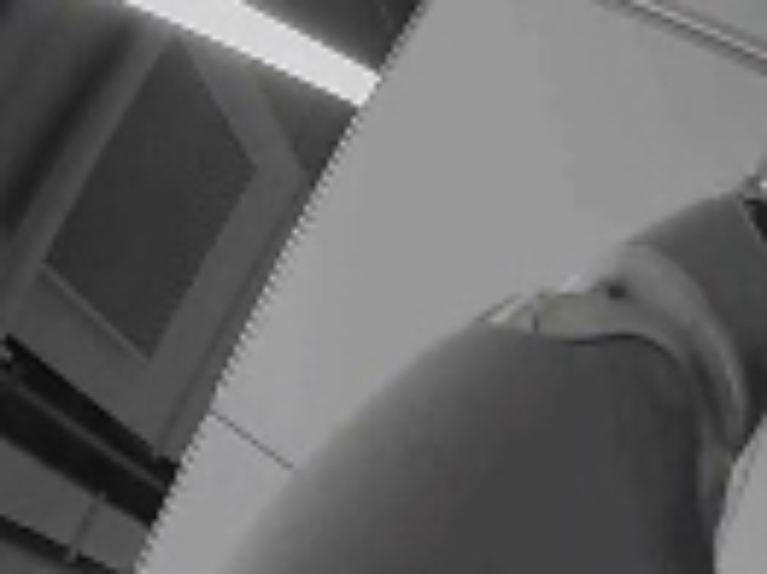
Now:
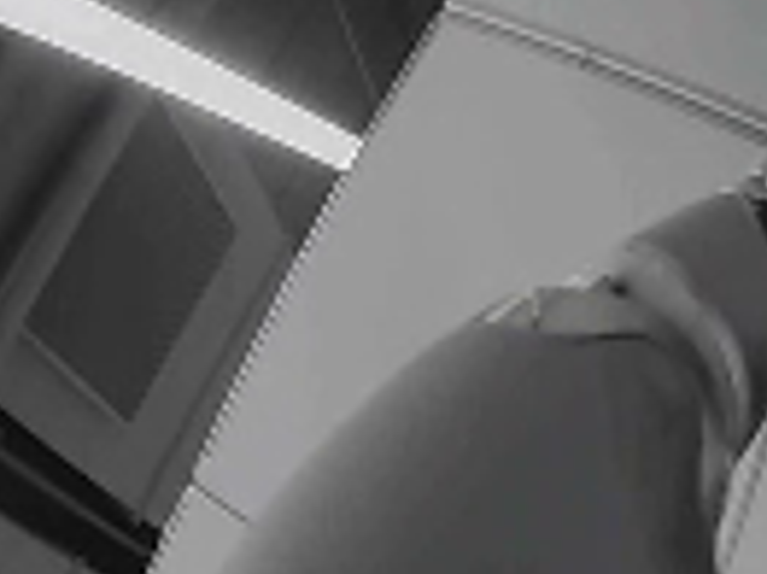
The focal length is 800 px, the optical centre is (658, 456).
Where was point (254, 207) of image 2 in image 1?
[272, 143]
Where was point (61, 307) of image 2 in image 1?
[80, 244]
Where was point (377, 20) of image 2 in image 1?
out of view
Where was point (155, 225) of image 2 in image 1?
[173, 161]
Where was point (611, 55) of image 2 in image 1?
out of view
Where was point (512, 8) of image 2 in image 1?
out of view
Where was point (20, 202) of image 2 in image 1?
[39, 139]
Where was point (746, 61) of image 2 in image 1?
out of view
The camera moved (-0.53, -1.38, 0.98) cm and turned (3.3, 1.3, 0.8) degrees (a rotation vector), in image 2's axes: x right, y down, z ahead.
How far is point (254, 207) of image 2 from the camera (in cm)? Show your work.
Same point in image 1: (272, 143)
Lens distortion: too large to triangulate
Depth by eye: about 291.2 cm
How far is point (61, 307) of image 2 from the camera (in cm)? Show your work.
Same point in image 1: (80, 244)
Lens distortion: too large to triangulate
Depth by eye: about 222.1 cm
